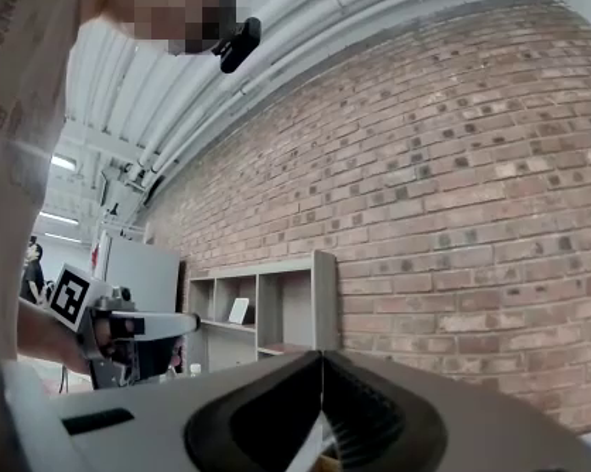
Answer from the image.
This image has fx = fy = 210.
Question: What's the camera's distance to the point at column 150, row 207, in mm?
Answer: Roughly 3040 millimeters from the viewpoint.

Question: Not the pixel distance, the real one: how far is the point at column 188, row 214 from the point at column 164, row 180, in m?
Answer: Roughly 1.452 meters.

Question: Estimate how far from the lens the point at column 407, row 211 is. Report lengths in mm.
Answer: Depth: 618 millimeters.

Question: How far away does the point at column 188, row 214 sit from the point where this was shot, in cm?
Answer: Somewhere near 180.0 centimeters.

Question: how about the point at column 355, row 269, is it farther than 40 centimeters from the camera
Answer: yep

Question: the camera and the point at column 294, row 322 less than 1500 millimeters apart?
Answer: yep

